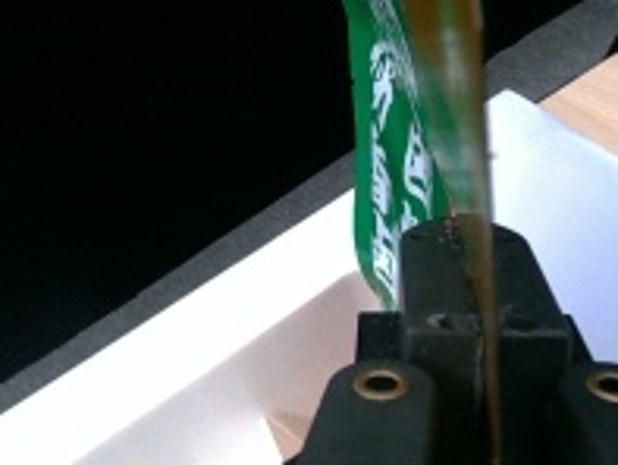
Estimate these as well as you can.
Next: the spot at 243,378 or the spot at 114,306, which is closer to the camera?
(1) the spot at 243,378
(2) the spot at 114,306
1
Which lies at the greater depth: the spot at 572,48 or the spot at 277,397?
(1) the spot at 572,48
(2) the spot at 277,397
1
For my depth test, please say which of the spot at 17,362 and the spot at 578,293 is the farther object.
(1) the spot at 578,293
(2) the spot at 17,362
2
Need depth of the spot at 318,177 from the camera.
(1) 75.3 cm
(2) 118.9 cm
2
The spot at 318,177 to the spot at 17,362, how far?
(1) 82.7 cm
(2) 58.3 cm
2
